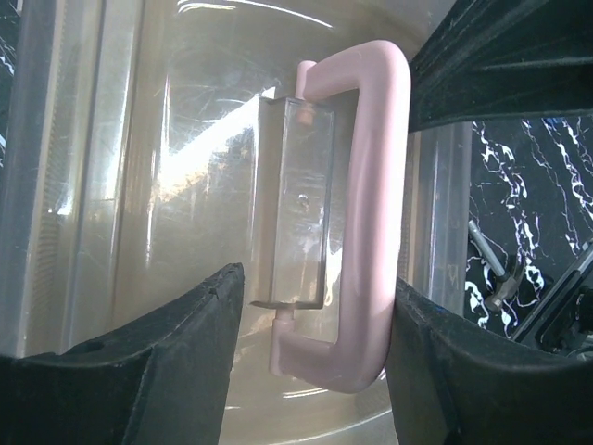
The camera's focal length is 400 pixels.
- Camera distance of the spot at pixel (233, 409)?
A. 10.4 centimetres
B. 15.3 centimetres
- B
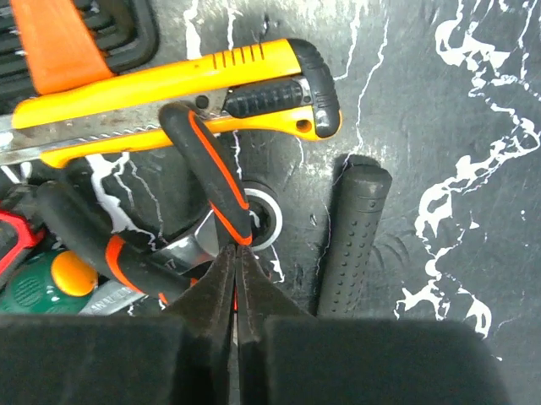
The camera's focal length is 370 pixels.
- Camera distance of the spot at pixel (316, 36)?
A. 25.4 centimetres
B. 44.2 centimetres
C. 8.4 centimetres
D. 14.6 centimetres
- D
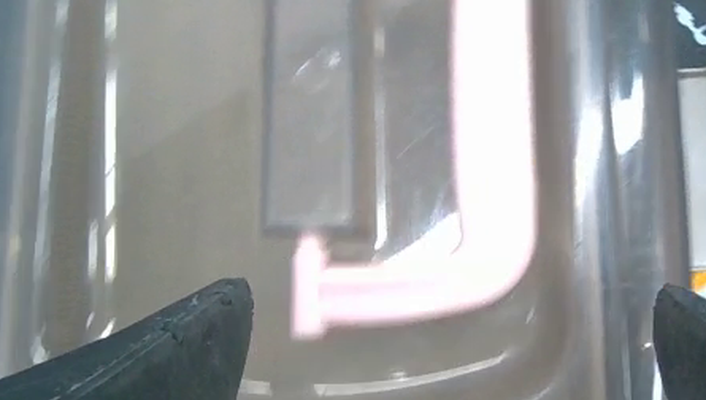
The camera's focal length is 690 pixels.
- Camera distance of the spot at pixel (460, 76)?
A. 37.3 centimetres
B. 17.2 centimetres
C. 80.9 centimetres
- B
